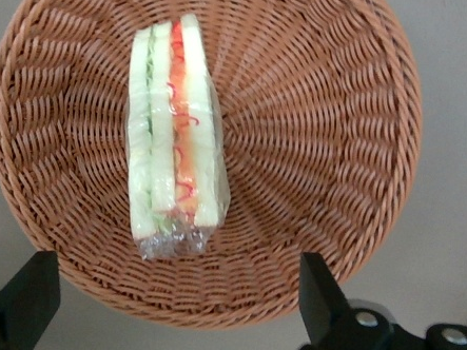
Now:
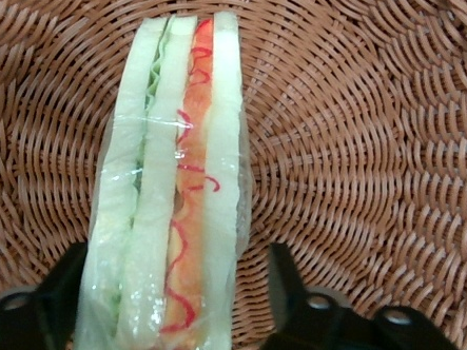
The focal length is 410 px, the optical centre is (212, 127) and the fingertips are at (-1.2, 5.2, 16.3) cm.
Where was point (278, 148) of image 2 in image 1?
[247, 98]
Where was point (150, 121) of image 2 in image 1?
[151, 93]
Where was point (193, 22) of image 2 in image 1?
[169, 26]
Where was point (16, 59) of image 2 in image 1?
[60, 77]
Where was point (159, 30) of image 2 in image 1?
[148, 36]
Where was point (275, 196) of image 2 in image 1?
[253, 133]
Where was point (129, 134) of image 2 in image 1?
[139, 103]
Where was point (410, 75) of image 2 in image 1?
[328, 28]
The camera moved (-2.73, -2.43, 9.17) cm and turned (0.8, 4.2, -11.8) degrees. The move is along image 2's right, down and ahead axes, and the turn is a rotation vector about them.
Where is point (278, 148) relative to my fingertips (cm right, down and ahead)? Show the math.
Same point in image 1: (247, 98)
Lens distortion: small
With the camera's turn undone = (247, 98) rotated by (-0.8, -4.2, 11.8) degrees = (222, 108)
Parallax in x = 222 - 278 = -56 px
Pixels from centre = 222 - 212 = 10 px
Depth = (focal length * move right - pixels from centre * move ahead) / parallax = (410 * (-2.73) - 10 * 9.17) / (-56) = (-1119.3 - 91.7) / (-56) = -1211 / (-56) = 21.6 cm
Right of the camera = (x - centre x) * depth / focal length = (278 - 212) * 21.6 / 410 = 3.5 cm
Down from the camera = (y - centre y) * depth / focal length = (148 - 127) * 21.6 / 410 = 1.1 cm
Offset = (right, down, depth) - fingertips = (3.5, 1.1, 21.6) - (-1.2, 5.2, 16.3) = (4.7, -4.1, 5.3) cm
If I closed now, would that point be between the fingertips? no
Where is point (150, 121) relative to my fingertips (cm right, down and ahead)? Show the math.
Same point in image 1: (151, 93)
Lens distortion: small
With the camera's turn undone = (151, 93) rotated by (-0.8, -4.2, 11.8) degrees = (128, 83)
Parallax in y = 83 - 121 = -38 px
Pixels from centre = 83 - 127 = -44 px
Depth = (focal length * move down - pixels from centre * move ahead) / parallax = (410 * (-2.43) - (-44) * 9.17) / (-38) = (-996.3 - (-403.48)) / (-38) = -592.82 / (-38) = 15.6 cm
Right of the camera = (x - centre x) * depth / focal length = (150 - 212) * 15.6 / 410 = -2.4 cm
Down from the camera = (y - centre y) * depth / focal length = (121 - 127) * 15.6 / 410 = -0.2 cm
Offset = (right, down, depth) - fingertips = (-2.4, -0.2, 15.6) - (-1.2, 5.2, 16.3) = (-1.2, -5.4, -0.7) cm
If I closed now, would that point be between the fingertips? no
